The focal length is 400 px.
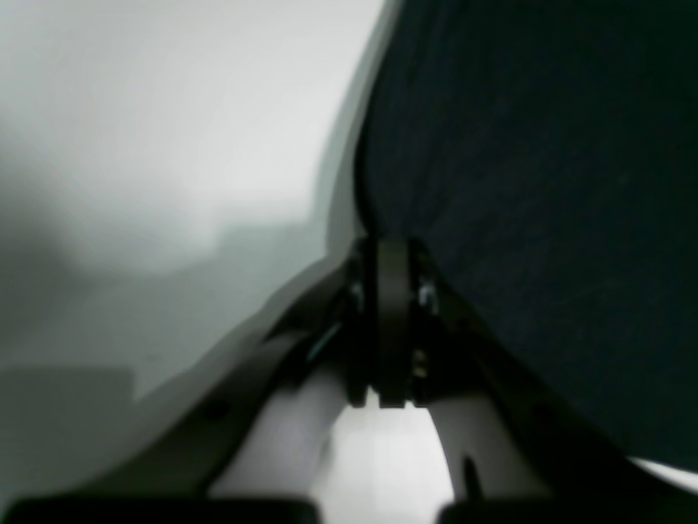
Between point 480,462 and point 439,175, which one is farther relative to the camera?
point 439,175

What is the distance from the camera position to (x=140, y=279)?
0.405 feet

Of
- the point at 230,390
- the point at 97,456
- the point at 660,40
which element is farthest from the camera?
the point at 660,40

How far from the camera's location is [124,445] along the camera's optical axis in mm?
115

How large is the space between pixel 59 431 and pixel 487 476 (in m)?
0.12

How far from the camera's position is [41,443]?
0.11 meters

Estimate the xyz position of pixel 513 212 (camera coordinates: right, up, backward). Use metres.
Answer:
(0.055, 0.016, -0.128)

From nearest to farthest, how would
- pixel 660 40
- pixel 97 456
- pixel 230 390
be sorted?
pixel 230 390
pixel 97 456
pixel 660 40

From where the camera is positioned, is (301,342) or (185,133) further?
(185,133)

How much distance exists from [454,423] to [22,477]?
117 millimetres

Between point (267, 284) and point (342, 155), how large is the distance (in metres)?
0.05

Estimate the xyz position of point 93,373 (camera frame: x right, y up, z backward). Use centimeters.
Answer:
(-7.2, -3.2, -11.8)

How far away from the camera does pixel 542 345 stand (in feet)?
0.41

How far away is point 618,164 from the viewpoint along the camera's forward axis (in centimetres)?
13.5

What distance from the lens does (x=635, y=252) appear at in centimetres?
13.2

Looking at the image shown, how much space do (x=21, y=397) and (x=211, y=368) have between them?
0.166ft

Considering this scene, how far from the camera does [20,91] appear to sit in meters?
0.13

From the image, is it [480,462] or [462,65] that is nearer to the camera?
[480,462]

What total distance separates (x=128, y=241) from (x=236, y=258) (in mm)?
32

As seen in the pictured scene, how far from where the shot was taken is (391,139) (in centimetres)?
12.6

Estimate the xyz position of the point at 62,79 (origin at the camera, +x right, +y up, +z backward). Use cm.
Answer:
(-9.1, 5.8, -13.4)

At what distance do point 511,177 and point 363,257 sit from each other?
0.06 m

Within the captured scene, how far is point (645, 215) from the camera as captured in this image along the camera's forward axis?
0.13 m
